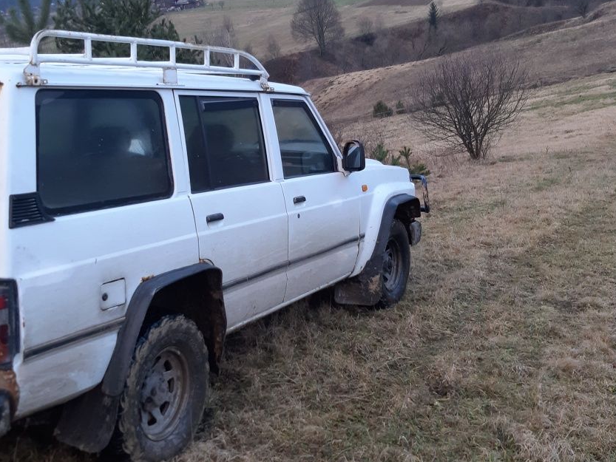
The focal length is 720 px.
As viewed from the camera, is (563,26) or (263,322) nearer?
(263,322)

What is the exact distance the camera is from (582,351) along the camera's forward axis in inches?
202

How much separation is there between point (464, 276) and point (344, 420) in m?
3.23

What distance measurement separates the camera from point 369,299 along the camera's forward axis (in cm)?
564

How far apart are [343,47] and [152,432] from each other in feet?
214

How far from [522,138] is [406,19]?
51.8 meters

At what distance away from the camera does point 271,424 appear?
3974 mm

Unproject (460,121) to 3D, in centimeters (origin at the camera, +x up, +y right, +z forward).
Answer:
(258, 356, 1725)

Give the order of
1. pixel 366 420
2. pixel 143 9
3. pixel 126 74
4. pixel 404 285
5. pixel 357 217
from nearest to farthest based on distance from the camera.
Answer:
pixel 126 74
pixel 366 420
pixel 357 217
pixel 404 285
pixel 143 9

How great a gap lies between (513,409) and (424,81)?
1763cm

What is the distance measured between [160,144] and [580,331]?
3539 millimetres

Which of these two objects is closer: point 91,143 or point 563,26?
point 91,143

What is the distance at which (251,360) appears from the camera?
16.0 ft

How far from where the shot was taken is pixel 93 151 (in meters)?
3.18

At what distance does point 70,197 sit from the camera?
2995mm

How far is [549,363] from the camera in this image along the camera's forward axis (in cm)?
492

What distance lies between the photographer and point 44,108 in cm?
294

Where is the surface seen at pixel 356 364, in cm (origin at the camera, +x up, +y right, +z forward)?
(-88, 31, 485)

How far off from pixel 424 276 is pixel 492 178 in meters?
6.82

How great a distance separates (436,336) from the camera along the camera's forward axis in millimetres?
5477

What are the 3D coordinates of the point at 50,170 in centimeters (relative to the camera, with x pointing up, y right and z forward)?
(25, -107, 293)

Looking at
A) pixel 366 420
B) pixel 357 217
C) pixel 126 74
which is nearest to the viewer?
pixel 126 74
